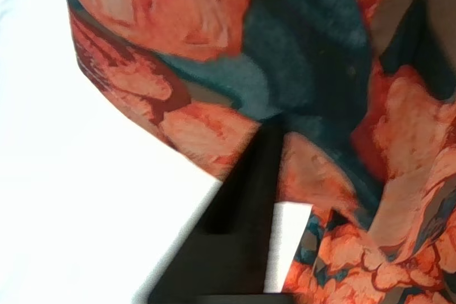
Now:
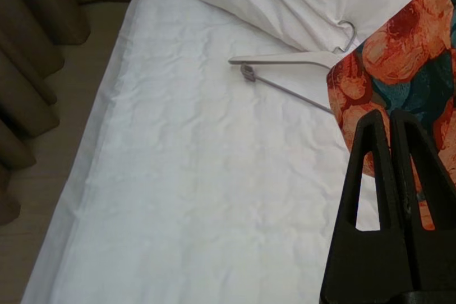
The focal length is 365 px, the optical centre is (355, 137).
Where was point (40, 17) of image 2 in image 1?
out of view
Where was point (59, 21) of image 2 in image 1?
out of view
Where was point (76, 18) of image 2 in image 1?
out of view
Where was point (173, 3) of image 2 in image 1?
out of view
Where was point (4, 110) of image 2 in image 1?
out of view
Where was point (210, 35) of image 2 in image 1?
out of view
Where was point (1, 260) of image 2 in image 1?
out of view
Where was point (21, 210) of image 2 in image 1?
out of view
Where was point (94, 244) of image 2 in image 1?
out of view
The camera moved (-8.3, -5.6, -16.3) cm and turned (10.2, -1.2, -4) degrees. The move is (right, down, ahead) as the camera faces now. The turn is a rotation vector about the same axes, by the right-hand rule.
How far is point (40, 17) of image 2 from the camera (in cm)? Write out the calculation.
Same point in image 1: out of view, so can't triangulate
Depth by eye: about 147.7 cm
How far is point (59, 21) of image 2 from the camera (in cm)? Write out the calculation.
Same point in image 1: out of view, so can't triangulate
Depth by eye: about 153.0 cm
